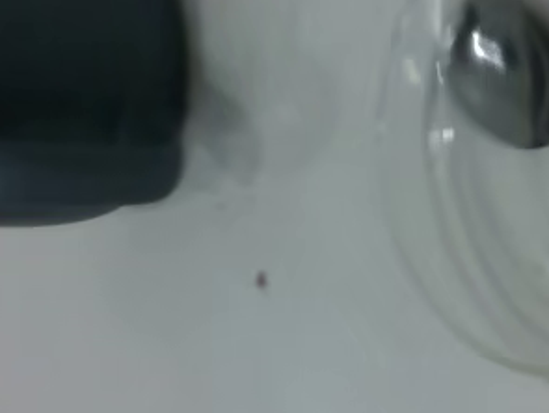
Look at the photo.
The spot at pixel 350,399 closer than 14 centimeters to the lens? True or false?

False

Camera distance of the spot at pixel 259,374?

Approx. 30.1 centimeters

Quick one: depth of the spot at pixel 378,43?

Approx. 24.6 centimeters

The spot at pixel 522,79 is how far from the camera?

Approx. 20.5 centimeters

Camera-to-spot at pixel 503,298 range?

Approx. 22.0 centimeters

